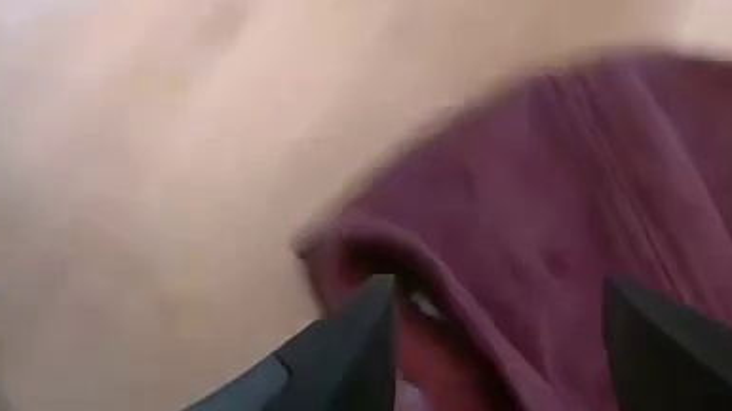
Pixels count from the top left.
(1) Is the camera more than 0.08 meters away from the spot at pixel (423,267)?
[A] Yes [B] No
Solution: A
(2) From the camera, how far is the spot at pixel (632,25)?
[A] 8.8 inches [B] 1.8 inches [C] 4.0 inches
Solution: A
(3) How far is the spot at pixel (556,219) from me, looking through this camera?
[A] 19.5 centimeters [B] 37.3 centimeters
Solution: A
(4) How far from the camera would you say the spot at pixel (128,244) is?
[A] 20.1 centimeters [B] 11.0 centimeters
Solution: A
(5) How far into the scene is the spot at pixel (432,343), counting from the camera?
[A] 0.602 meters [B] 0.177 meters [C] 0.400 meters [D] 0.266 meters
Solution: B
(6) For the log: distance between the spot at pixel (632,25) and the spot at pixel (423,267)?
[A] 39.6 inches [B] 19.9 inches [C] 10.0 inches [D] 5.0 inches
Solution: D
